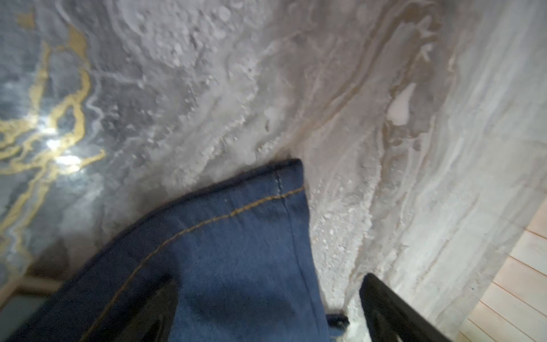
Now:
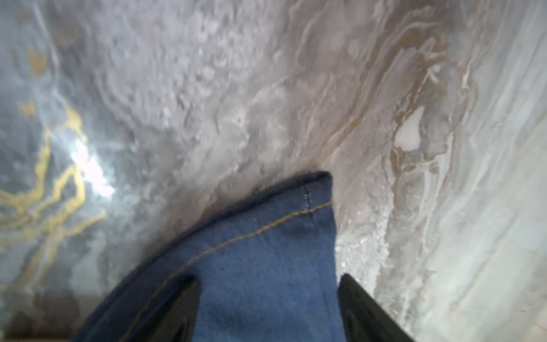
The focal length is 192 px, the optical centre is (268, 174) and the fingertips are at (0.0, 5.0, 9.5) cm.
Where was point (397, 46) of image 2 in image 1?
[399, 19]
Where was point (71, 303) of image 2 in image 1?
[60, 251]
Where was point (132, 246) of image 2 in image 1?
[131, 193]
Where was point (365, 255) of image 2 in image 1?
[351, 225]
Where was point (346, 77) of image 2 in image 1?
[351, 42]
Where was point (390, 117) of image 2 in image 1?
[385, 89]
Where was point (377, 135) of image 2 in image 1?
[373, 105]
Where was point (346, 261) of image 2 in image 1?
[334, 228]
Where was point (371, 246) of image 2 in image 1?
[357, 216]
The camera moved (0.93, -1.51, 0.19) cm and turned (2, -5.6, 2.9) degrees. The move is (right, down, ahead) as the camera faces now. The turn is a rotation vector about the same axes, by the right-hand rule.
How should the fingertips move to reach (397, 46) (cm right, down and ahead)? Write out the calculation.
Same point in image 1: (399, 19)
Lens distortion: small
With the camera's turn undone = (399, 19) rotated by (-2, 5.6, -2.9) degrees = (416, 12)
Shift in y = 12 - 46 = -34 px
Pixels from centre = 12 - 174 = -162 px
Depth = (focal length × move down - pixels from centre × move ahead) / shift = (192 × (-1.51) - (-162) × 0.19) / (-34) = (-289.92 - (-30.78)) / (-34) = -259.14 / (-34) = 7.6 cm
Right of the camera ≈ 5.1 cm
Down from the camera ≈ -4.8 cm
From the fingertips = (right, down, depth) - fingertips = (5.1, -4.8, 7.6) - (0.0, 5.0, 9.5) = (5.1, -9.8, -1.9) cm
Between the fingers? no
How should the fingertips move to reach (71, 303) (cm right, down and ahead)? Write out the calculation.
Same point in image 1: (60, 251)
Lens distortion: small
With the camera's turn undone = (60, 251) rotated by (-2, 5.6, -2.9) degrees = (98, 261)
Shift in y = 261 - 303 = -42 px
Pixels from centre = 261 - 174 = 87 px
Depth = (focal length × move down - pixels from centre × move ahead) / shift = (192 × (-1.51) - 87 × 0.19) / (-42) = (-289.92 - 16.53) / (-42) = -306.45 / (-42) = 7.3 cm
Right of the camera ≈ -7.6 cm
Down from the camera ≈ 4.6 cm
From the fingertips = (right, down, depth) - fingertips = (-7.6, 4.6, 7.3) - (0.0, 5.0, 9.5) = (-7.6, -0.4, -2.2) cm
Between the fingers? no
